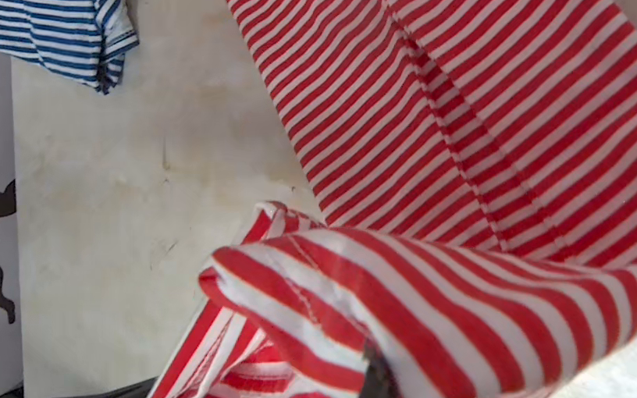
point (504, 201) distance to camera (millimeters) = 240
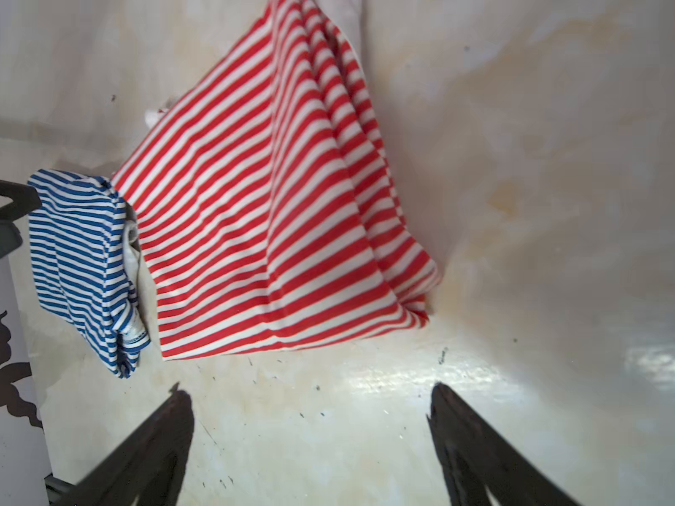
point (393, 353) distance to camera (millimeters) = 155
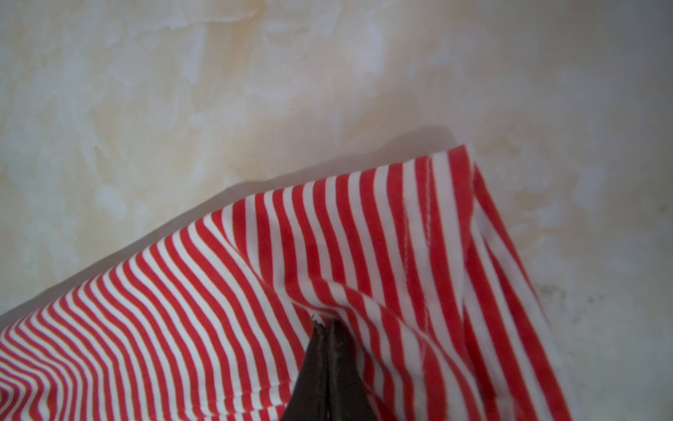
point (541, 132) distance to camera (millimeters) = 76
